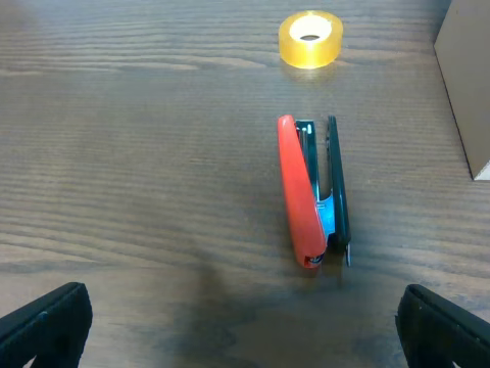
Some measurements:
1. In a Cartesian frame with y pointing up over the image, would subtracting the y of the stapler from the y of the tape roll give a negative or positive number?
positive
2. If you convert top-origin pixel y to y-up coordinates using y' = height - y, which has the smaller y', the tape roll or the stapler?
the stapler
3. Relative to the tape roll, does the stapler belong to the background or the foreground of the shot?
the foreground
4. Which direction in the picture, left or right, would the tape roll travel if it were pushed directly toward the gripper?
left
5. From the camera's perspective, should a hand pushing the tape roll sideways toward the gripper start on its right or left side?
right
6. Say the stapler is blown leftward. Does it drift toward the middle or the edge of the image?
the middle
